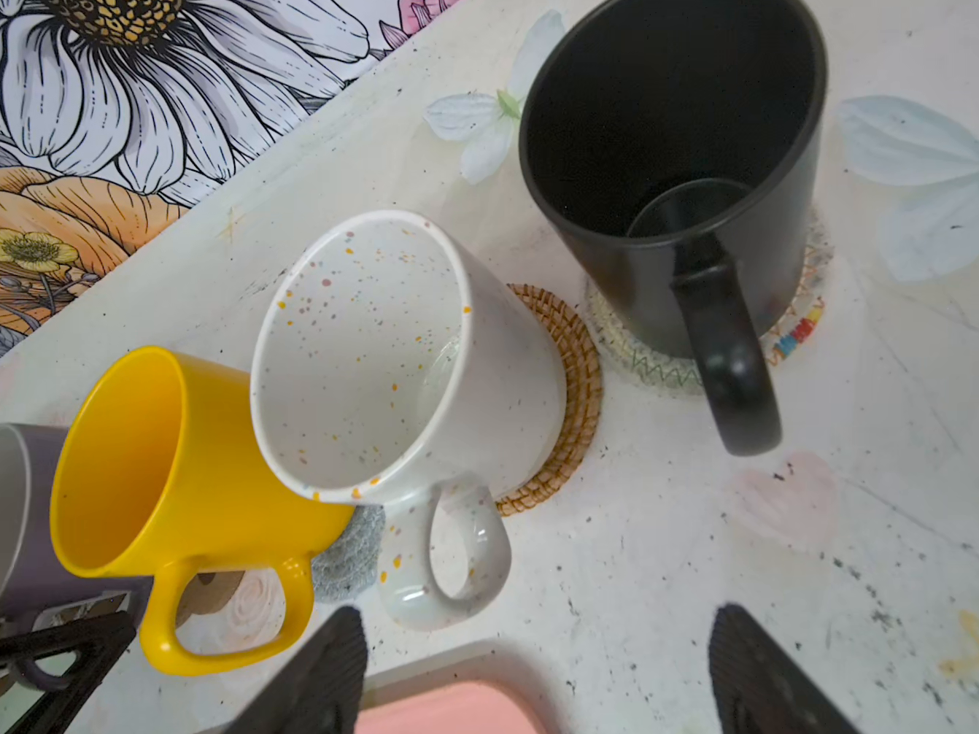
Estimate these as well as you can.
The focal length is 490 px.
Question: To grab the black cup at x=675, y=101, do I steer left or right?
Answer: right

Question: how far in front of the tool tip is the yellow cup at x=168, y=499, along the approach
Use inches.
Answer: 2.7 inches

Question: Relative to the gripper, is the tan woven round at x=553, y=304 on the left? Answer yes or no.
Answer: no

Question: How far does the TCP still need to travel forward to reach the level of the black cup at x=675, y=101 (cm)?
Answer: 12.9 centimeters

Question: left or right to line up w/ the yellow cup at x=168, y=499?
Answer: left

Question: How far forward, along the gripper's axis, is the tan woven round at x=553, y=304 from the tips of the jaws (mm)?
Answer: 164 millimeters

